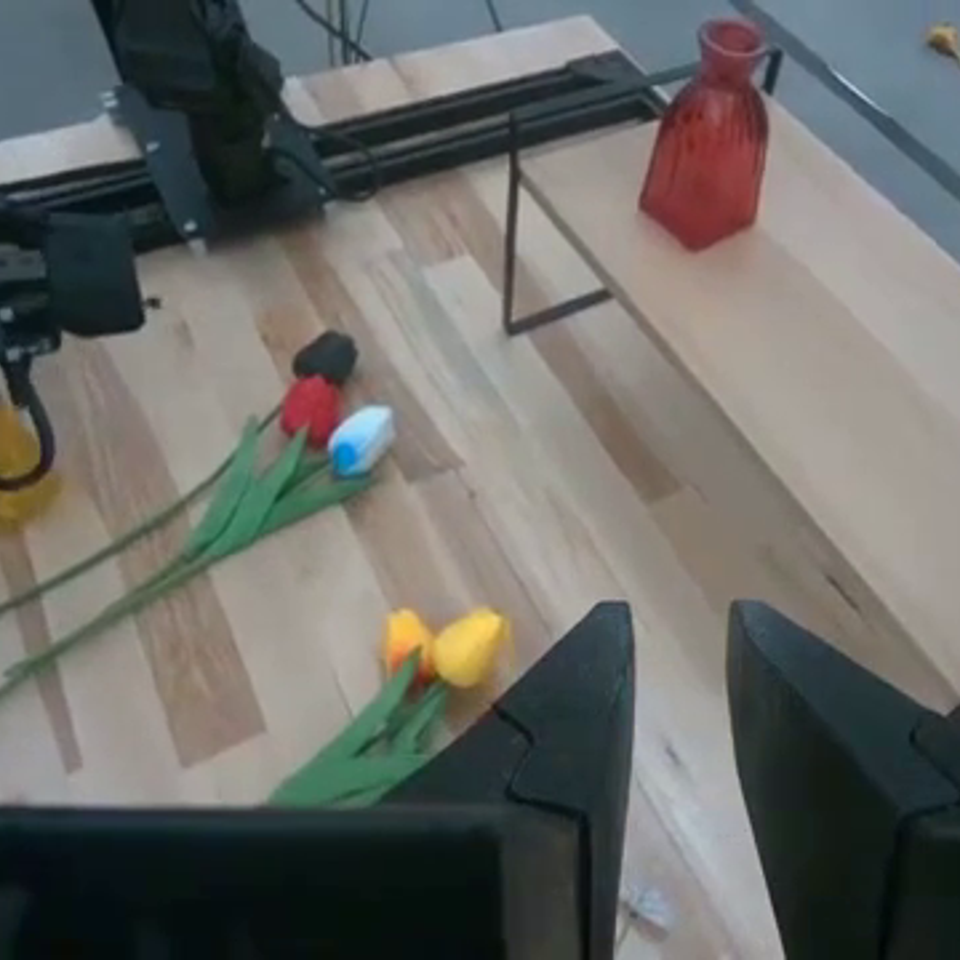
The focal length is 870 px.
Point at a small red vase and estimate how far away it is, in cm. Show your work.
Location: (710, 145)
Edge pixels: (662, 121), (766, 147)
Span in pixels = sqrt((766 - 662)^2 + (147 - 121)^2) = 107 px
True span: about 5.8 cm
Distance = focal length * true span / span in pixels = 870 * 5.8 / 107 = 47.2 cm
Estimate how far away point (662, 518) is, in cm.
57.4
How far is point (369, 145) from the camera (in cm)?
74.5
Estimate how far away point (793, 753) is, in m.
0.081
